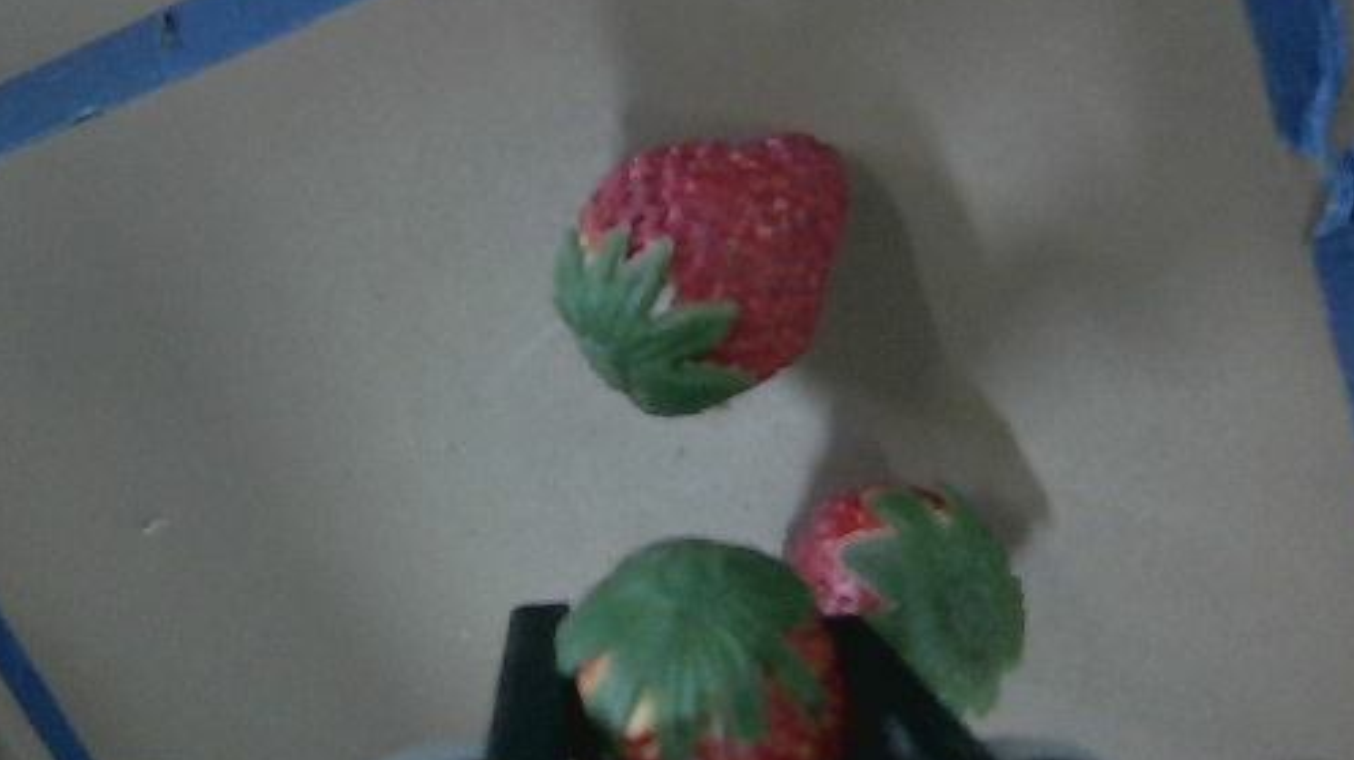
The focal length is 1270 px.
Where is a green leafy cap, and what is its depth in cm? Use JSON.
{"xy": [690, 619], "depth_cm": 13.8}
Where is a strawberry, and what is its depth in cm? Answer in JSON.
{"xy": [696, 257], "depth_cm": 15.0}
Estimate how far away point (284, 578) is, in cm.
21.8
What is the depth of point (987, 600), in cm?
15.7
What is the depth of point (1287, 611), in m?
0.171
